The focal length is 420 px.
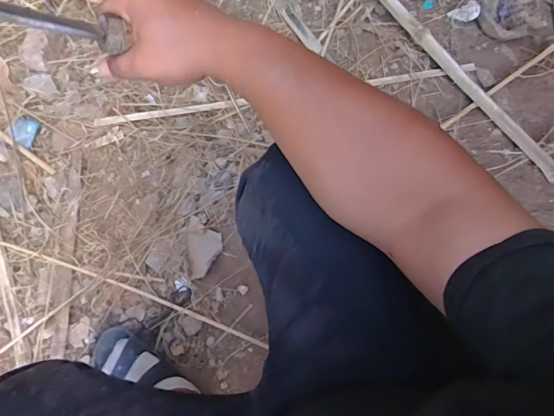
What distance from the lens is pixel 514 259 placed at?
0.871ft

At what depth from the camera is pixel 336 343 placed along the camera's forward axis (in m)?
0.406

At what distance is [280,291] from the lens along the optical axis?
43.8 cm

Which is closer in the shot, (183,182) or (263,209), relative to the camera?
(263,209)

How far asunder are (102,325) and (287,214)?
1.882 feet

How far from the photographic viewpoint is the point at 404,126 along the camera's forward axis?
0.318m

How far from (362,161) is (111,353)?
674 mm

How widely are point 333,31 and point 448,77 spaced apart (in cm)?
25.6

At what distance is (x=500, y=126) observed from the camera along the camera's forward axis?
2.767 feet

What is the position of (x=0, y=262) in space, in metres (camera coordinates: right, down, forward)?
(-0.526, 0.105, 0.812)

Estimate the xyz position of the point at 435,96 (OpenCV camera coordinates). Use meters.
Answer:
(0.332, -0.234, 0.882)

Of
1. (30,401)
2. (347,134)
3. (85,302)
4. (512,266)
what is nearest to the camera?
(512,266)

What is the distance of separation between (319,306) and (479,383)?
165mm

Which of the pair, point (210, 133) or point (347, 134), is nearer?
point (347, 134)

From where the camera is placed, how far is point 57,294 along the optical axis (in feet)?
2.664

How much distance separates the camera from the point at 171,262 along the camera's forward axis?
32.52 inches

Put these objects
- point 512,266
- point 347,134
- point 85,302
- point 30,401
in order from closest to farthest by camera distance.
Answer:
point 512,266
point 347,134
point 30,401
point 85,302

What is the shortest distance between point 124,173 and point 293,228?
574mm

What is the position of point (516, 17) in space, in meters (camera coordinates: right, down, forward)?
(0.509, -0.405, 0.894)

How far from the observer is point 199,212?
0.832 m

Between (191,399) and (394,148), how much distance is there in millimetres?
383

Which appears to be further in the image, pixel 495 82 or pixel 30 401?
pixel 495 82

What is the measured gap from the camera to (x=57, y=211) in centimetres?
84.5
